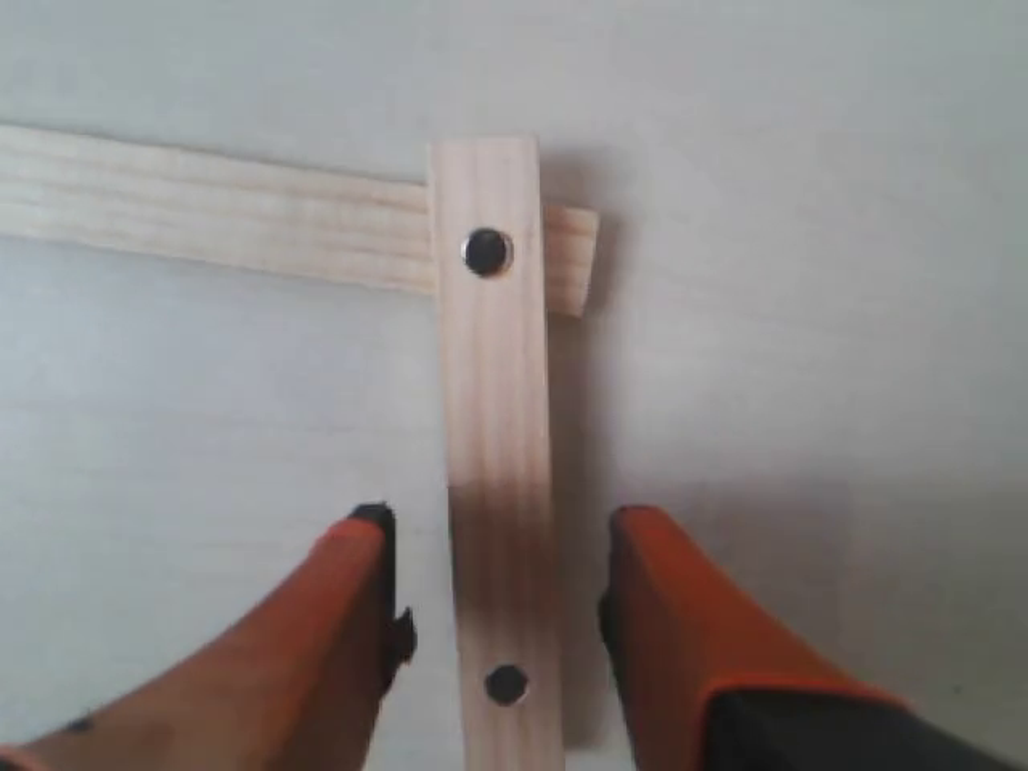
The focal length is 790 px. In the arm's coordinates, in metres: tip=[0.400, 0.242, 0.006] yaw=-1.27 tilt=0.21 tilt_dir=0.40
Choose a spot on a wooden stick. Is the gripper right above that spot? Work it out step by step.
Wooden stick: pixel (484, 183)
Spot straight below the gripper: (508, 561)
Gap right in the image ≈ -0.004 m
Gap up in the image ≈ 0.057 m
Image right, in the arm's axes = (cos(yaw), sin(yaw)) = (cos(-1.27), sin(-1.27)) = (0.296, -0.955)
Image up, in the arm's axes = (-sin(yaw), cos(yaw)) = (0.955, 0.296)
Move = gap right × image right + gap up × image up = -0.004 × (0.296, -0.955) + 0.057 × (0.955, 0.296) = (0.053, 0.021) m
New position = tip + move = (0.400, 0.242) + (0.053, 0.021) = (0.453, 0.263) m
Length of the move = √(0.053² + 0.021²) = 0.057 m
Lined up (within 0.02 m)? 0.057 ≥ 0.02, so no
